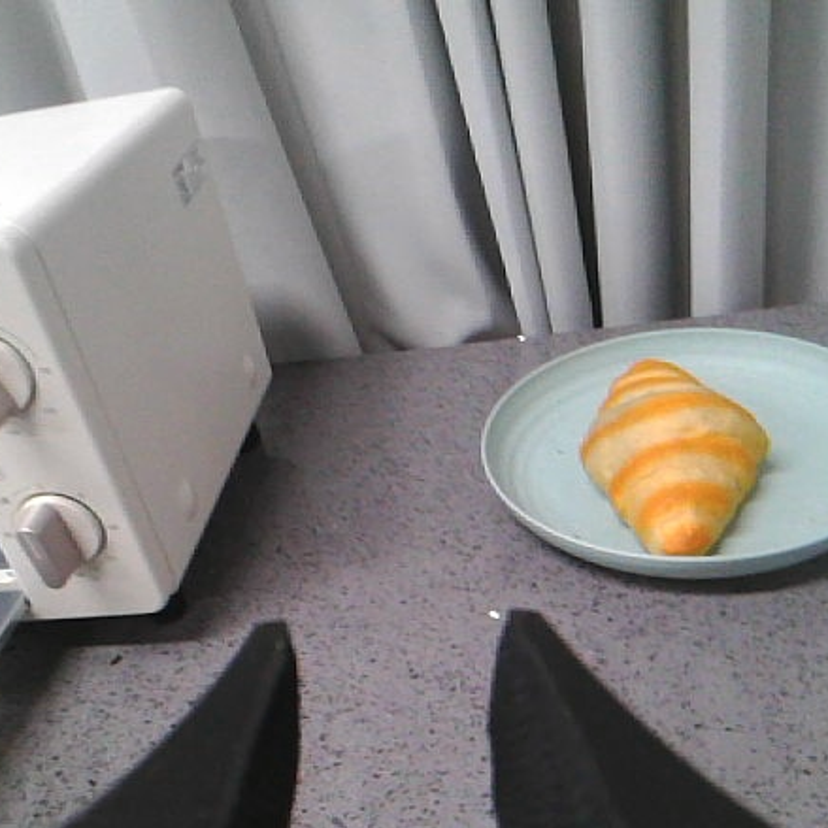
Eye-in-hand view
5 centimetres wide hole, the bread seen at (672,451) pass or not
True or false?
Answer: False.
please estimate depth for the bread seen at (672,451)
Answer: 16.4 inches, roughly.
